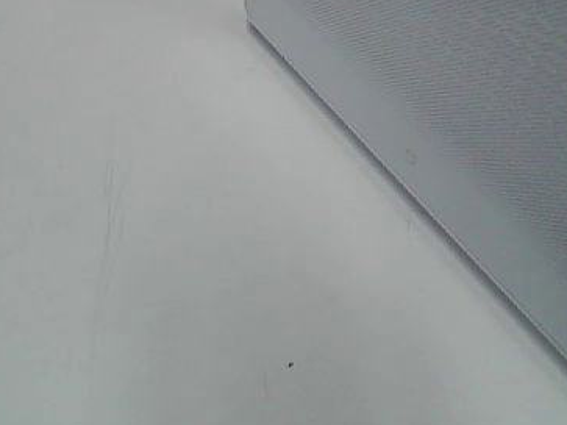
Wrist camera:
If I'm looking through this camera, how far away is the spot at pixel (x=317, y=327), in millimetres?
407 millimetres.
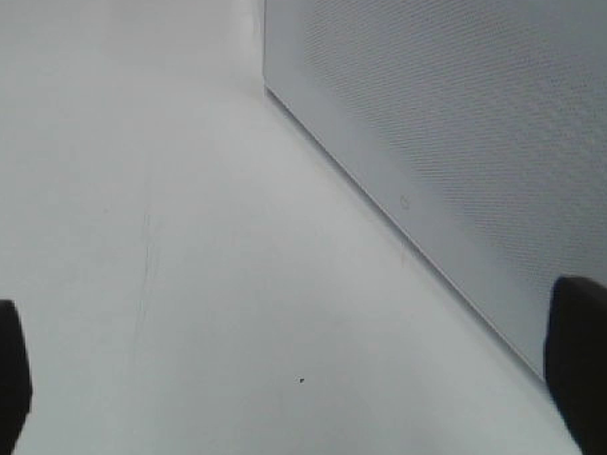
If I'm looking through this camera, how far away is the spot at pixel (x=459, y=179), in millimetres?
378 millimetres.
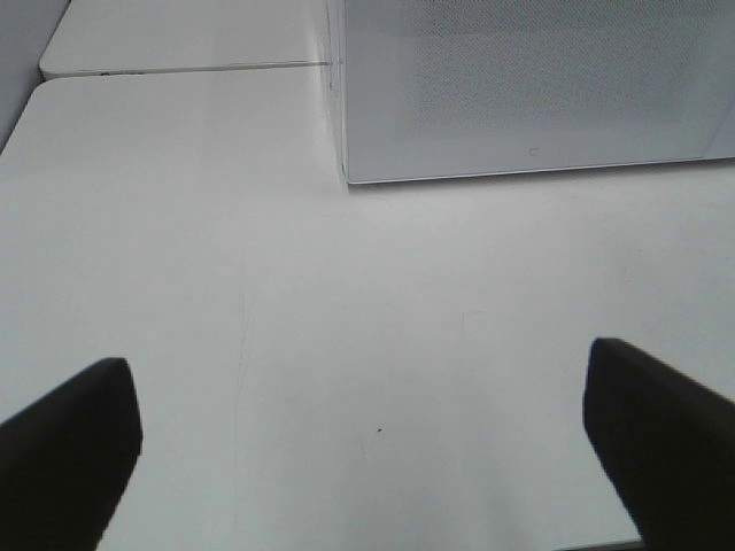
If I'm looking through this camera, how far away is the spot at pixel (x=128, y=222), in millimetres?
507 millimetres.
